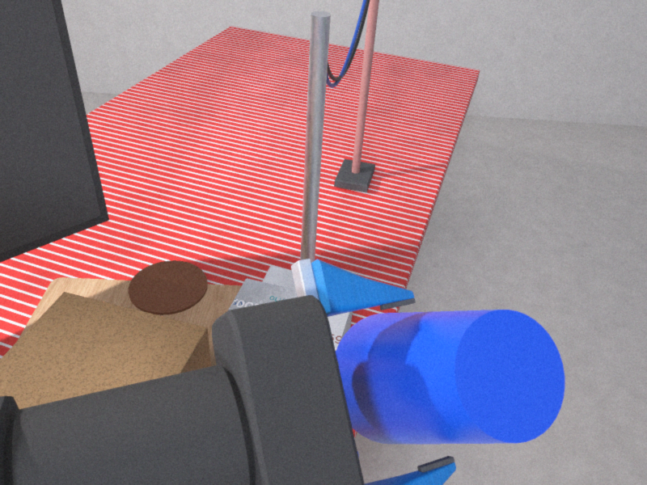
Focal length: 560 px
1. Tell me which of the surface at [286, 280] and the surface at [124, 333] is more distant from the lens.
the surface at [286, 280]
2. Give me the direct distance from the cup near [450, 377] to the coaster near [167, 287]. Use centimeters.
~55.7 cm
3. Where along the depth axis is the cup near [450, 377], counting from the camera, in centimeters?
~20.0 cm
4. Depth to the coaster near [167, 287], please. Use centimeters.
~70.2 cm
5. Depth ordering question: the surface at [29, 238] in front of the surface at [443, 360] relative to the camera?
no
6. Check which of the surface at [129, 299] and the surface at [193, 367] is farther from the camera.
the surface at [129, 299]
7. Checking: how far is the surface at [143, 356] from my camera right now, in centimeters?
~52.7 cm
